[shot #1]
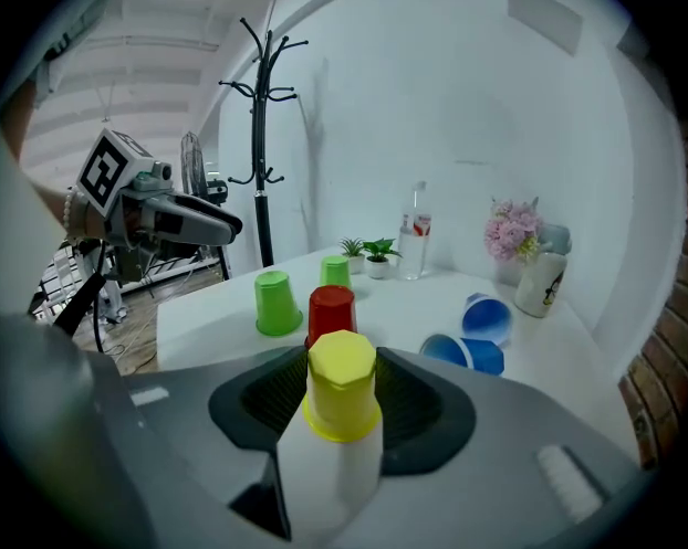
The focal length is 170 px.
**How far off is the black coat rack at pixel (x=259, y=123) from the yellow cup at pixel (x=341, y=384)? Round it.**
Approx. 0.77 metres.

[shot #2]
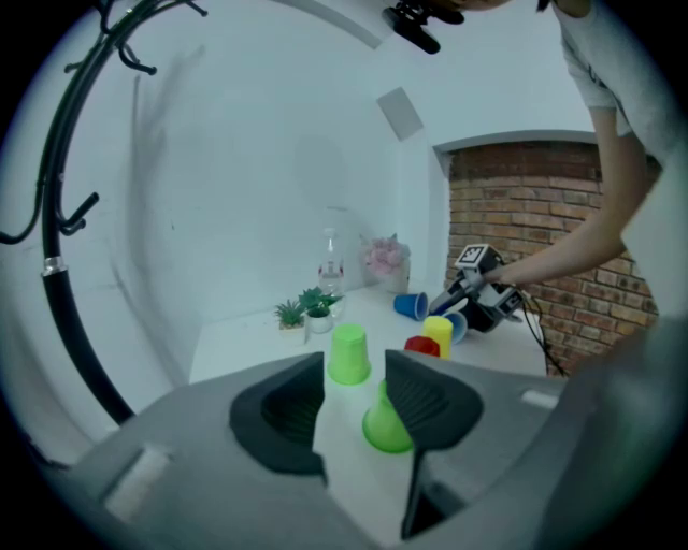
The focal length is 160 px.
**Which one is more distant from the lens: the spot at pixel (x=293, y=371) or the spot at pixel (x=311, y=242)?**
The spot at pixel (x=311, y=242).

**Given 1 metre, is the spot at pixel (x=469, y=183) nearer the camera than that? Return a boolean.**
True

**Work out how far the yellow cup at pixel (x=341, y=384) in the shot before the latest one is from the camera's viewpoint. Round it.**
Approx. 0.10 metres.

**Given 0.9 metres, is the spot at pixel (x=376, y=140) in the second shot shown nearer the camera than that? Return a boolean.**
True

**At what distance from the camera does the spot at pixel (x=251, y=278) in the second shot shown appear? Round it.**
Approx. 0.40 metres.

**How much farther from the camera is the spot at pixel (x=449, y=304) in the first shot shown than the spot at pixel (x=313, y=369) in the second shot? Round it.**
0.20 metres.

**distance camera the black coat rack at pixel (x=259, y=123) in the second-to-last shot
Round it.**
Approx. 0.43 metres.

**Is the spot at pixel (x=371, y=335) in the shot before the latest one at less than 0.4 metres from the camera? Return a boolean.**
True

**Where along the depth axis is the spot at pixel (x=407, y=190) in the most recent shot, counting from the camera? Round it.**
Approx. 0.69 metres.

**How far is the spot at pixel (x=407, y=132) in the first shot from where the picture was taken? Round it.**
Approx. 0.38 metres.

